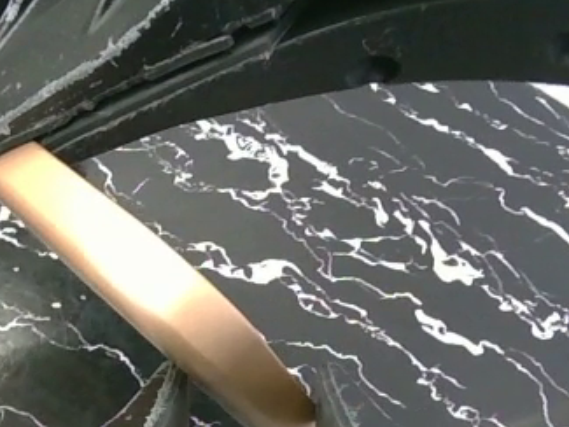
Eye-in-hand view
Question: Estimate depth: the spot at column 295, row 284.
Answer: 428 mm

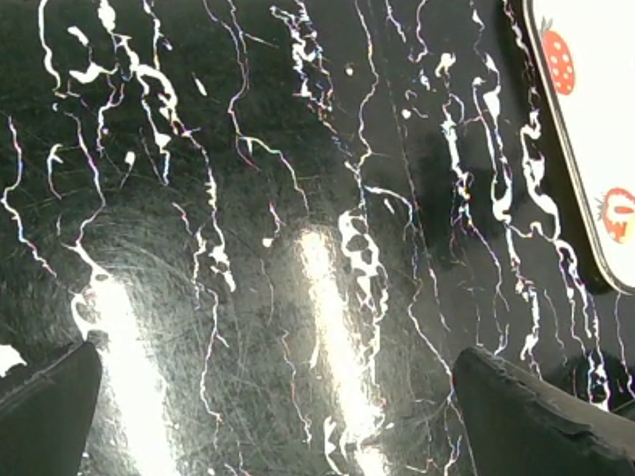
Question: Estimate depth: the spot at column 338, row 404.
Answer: 380 mm

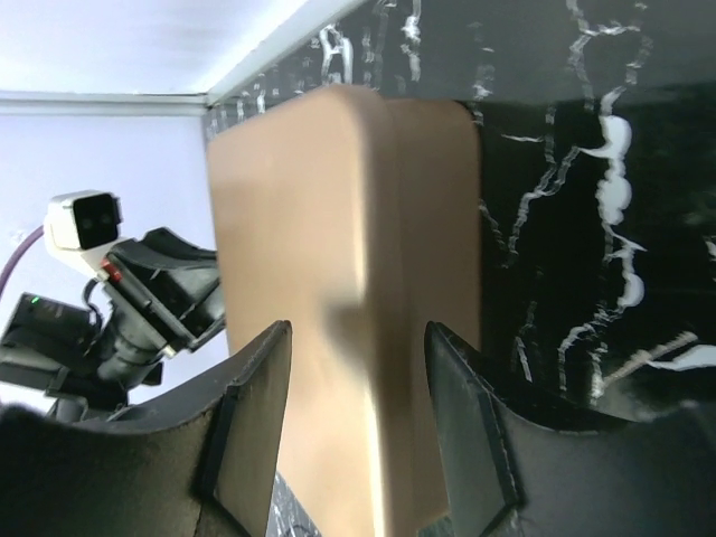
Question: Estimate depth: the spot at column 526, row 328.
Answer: 156 mm

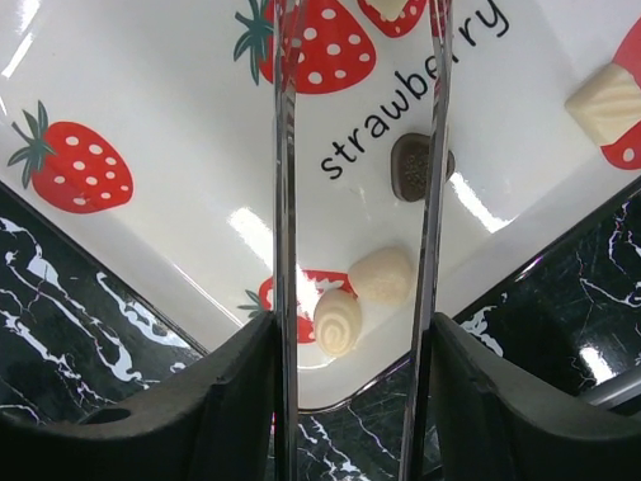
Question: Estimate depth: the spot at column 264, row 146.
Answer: 250 mm

